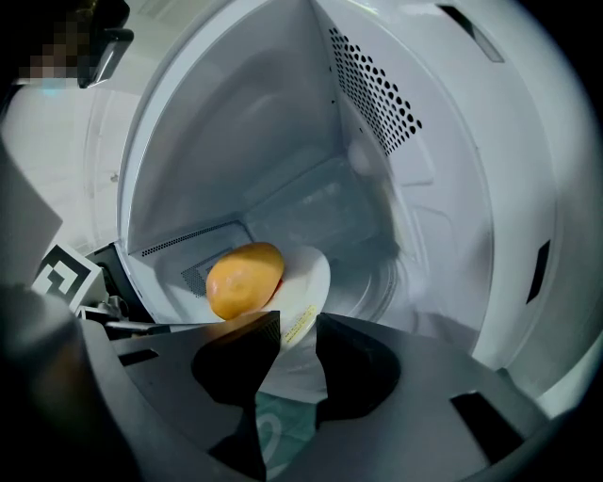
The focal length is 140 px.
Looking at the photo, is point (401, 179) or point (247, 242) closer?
point (401, 179)

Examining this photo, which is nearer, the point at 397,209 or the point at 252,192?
the point at 397,209

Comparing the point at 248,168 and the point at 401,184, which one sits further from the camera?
the point at 248,168

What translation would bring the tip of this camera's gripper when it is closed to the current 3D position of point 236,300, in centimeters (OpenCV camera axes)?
(-5.6, 0.5, 2.3)

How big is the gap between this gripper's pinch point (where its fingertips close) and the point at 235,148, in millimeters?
163

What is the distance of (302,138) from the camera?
0.157 metres

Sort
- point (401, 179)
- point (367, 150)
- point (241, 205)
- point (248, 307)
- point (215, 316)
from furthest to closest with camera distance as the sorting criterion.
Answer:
point (241, 205) > point (215, 316) > point (248, 307) > point (367, 150) > point (401, 179)

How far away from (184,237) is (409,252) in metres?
0.319

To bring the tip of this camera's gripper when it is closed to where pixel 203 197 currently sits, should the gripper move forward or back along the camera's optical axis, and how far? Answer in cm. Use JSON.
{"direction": "forward", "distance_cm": 6.8}

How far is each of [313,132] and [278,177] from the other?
0.357ft

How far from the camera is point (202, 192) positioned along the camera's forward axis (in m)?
0.163

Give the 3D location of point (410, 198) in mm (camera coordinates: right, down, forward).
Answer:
(65, -27, 70)

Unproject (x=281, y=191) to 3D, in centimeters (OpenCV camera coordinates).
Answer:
(-4.0, -10.7, 28.6)

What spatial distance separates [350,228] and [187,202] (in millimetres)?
279

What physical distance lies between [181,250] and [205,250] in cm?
5.1

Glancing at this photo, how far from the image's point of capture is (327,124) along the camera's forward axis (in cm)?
13.4

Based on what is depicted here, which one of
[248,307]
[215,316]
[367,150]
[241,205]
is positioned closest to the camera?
[367,150]

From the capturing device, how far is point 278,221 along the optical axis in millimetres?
317

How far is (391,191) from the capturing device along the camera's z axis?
9.1cm

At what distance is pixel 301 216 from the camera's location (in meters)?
0.297

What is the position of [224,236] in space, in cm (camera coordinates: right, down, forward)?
(-17.1, -1.4, 29.8)

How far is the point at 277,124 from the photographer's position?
116 mm

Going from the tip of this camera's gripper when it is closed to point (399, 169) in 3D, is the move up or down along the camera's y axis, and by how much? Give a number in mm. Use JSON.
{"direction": "up", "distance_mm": 95}

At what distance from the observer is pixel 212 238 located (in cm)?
27.0

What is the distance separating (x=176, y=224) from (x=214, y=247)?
0.102 metres

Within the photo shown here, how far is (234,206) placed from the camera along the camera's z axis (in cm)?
26.3

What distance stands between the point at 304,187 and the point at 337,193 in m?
0.066
